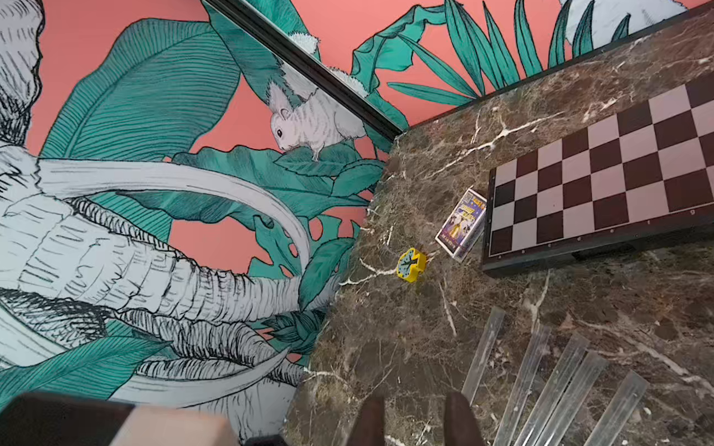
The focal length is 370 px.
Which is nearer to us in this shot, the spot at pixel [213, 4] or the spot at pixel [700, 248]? Looks like the spot at pixel [700, 248].
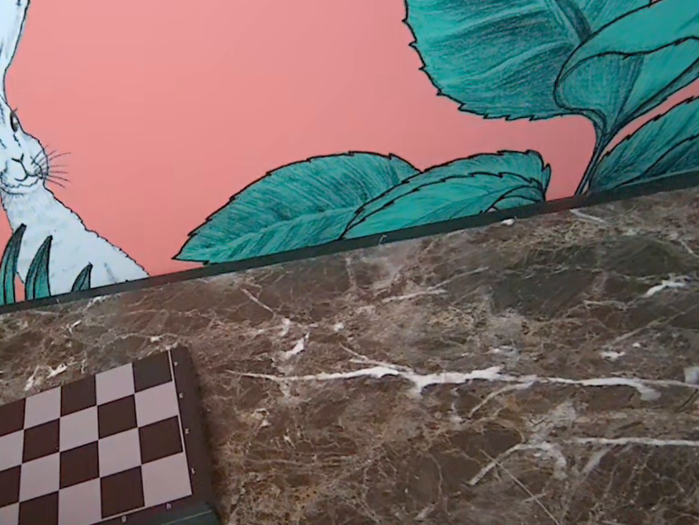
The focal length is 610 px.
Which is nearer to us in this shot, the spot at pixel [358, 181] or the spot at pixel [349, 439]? Looks like the spot at pixel [349, 439].
